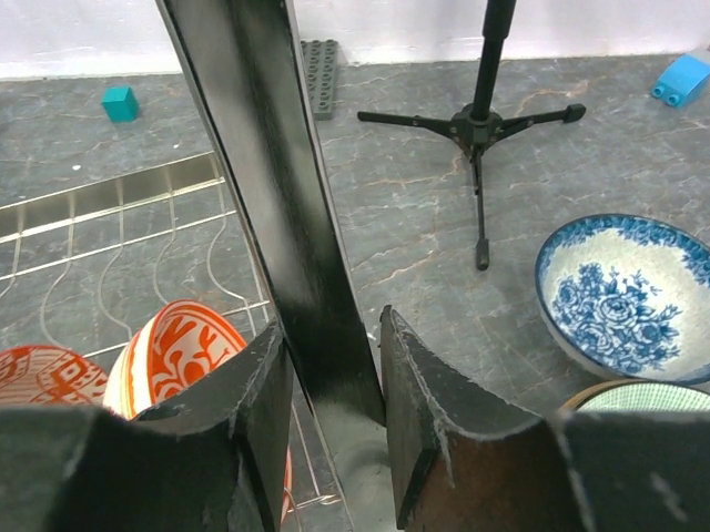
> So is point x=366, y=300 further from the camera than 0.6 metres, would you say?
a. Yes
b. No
b
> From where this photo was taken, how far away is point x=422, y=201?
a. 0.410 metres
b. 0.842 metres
a
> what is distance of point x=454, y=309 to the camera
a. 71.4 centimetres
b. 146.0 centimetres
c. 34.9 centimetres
c
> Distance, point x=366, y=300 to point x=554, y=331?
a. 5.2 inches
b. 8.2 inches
a
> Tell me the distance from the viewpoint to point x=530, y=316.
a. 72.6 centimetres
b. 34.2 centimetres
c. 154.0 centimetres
b
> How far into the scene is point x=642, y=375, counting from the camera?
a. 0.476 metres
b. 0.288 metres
b
